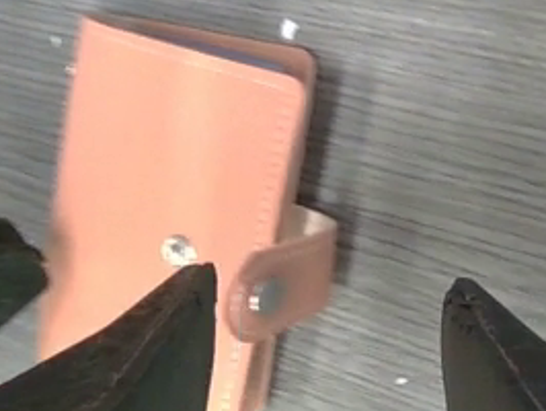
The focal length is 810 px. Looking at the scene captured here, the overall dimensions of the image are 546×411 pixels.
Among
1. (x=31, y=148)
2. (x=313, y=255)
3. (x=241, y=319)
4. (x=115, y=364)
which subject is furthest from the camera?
(x=31, y=148)

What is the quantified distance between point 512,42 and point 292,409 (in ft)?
0.38

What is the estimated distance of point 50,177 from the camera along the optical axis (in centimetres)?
25.9

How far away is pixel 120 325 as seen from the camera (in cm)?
11.5

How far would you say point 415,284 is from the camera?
204mm

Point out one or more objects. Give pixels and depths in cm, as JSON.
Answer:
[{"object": "card holder", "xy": [177, 185], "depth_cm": 21.1}]

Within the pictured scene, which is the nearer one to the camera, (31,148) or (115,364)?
(115,364)

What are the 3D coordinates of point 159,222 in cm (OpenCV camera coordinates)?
(-3.0, 0.5, 21.6)

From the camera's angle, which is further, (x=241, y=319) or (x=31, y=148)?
(x=31, y=148)

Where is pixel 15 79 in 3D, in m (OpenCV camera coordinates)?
(-0.081, -0.040, 0.260)

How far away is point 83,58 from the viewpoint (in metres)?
0.22

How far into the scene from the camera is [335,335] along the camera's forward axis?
0.22 metres

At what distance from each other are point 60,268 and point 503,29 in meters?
0.14

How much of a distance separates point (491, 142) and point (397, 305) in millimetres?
49

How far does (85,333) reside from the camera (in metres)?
0.24

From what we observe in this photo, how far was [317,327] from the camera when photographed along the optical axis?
22.0 cm

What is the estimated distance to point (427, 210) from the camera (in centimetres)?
19.9

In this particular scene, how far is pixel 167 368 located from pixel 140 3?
148mm
